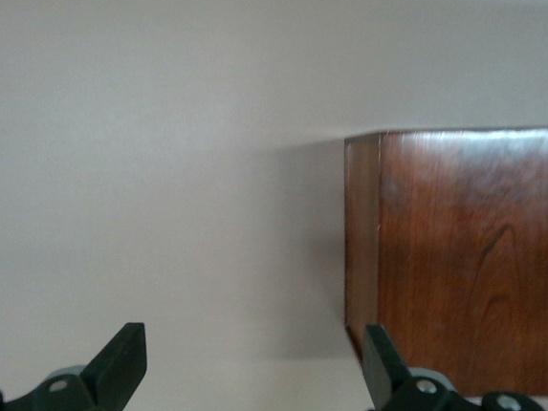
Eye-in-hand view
Give the 3D distance separating the surface at (451, 0) and the surface at (324, 262). Roughly is fine. Answer: 491 mm or so.
is the surface at (163, 135) further away than 910 mm from cam Answer: No.
Could you tell me how far apart the surface at (66, 328) and the surface at (378, 313) really are? Roughly is fine. Answer: Just about 562 mm.
Along the viewing direction, how far away is the surface at (378, 313)? Roughly is fine. Answer: Its depth is about 456 mm.
Distance between the surface at (437, 41) and the surface at (163, 135) please
Roughly is fine. Answer: That's roughly 489 mm.
